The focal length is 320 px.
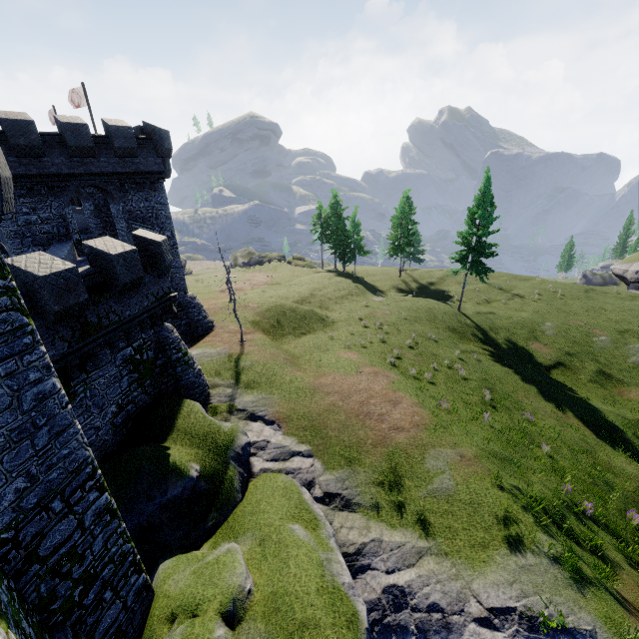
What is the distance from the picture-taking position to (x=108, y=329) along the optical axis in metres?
13.8

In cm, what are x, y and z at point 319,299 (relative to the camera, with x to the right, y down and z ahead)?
(-6, -257, 4019)

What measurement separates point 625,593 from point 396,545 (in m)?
7.93

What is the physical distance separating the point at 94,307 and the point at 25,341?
7.47 metres

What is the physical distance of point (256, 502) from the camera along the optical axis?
1381cm

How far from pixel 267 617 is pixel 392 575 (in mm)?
5382

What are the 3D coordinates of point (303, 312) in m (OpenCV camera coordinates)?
(-1.73, -0.79, 33.50)

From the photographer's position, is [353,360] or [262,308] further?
[262,308]

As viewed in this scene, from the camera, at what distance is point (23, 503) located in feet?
21.7

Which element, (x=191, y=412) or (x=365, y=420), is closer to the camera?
(x=191, y=412)

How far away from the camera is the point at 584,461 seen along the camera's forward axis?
1914 centimetres

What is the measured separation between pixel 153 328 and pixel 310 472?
11.1 meters

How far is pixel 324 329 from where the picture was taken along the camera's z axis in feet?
105

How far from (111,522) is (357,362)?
18091 millimetres

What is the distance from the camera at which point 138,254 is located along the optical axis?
14281 millimetres

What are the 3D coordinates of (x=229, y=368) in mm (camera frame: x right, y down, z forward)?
(-6337, 3466, 22406)

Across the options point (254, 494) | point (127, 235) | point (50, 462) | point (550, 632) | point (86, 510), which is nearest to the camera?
point (50, 462)

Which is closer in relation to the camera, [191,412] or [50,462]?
[50,462]

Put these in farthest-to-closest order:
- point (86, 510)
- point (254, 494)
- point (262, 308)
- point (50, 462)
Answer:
point (262, 308), point (254, 494), point (86, 510), point (50, 462)

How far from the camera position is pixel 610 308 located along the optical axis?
128 feet

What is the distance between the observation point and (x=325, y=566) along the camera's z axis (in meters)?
10.2

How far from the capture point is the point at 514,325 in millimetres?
35875

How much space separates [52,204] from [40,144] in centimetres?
335
